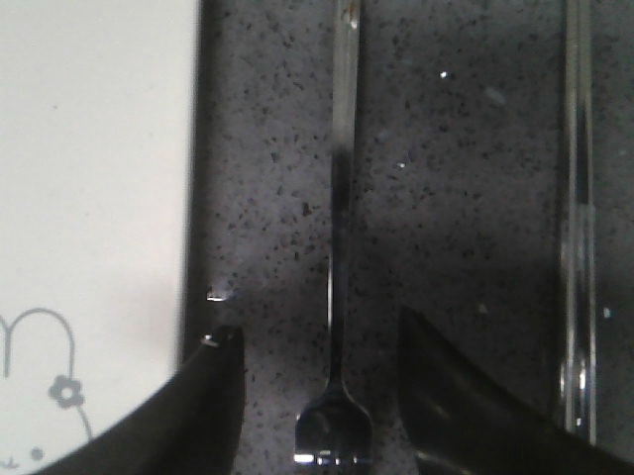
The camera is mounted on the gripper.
What is the depth value of the spot at (406,269)? Roughly is fine. Answer in a sentence. The depth is 0.16 m.
The spot at (260,164) and the spot at (204,443): which is further from the camera? Answer in a sentence. The spot at (260,164) is more distant.
What's the camera's distance to the spot at (309,433)? Roughly is fine. Tell me briefly. Somewhere near 0.16 m.
dist the spot at (309,433) to the spot at (260,164)? Roughly is fine. Tell me briefly. Approximately 0.09 m.
what depth is the spot at (465,325) at
Roughly is fine. Tell me briefly. Depth: 0.16 m.
